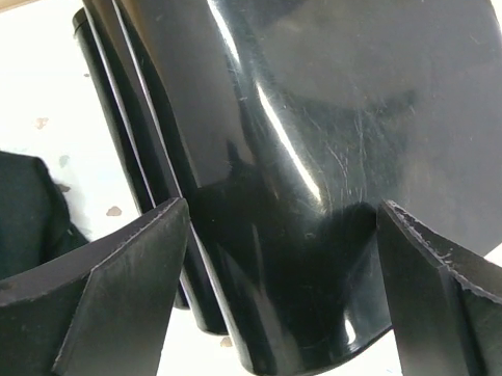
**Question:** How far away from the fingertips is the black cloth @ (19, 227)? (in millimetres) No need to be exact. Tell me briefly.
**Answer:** Straight-line range from the fingertips to the black cloth @ (19, 227): 140 mm.

